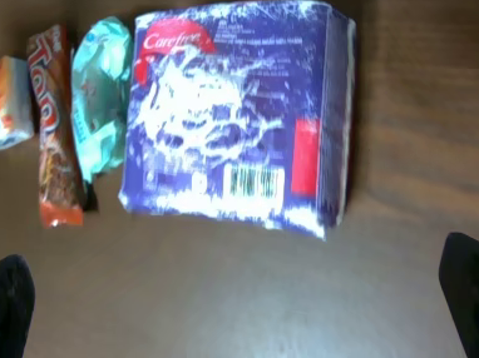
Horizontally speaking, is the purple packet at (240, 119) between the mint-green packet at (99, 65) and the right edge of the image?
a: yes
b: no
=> a: yes
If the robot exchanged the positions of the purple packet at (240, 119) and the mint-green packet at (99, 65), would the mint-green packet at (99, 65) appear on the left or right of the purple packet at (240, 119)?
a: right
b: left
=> a: right
